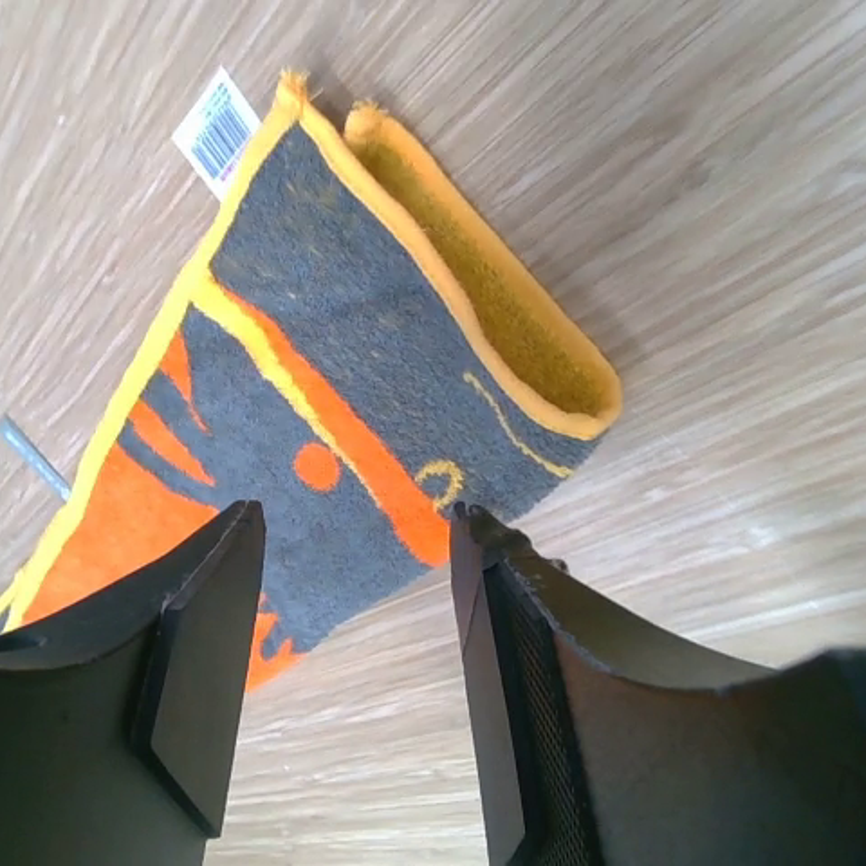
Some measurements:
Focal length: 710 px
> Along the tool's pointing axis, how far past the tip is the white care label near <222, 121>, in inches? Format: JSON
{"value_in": 5.0}
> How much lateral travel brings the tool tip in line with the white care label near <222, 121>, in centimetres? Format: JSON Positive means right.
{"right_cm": -4.2}
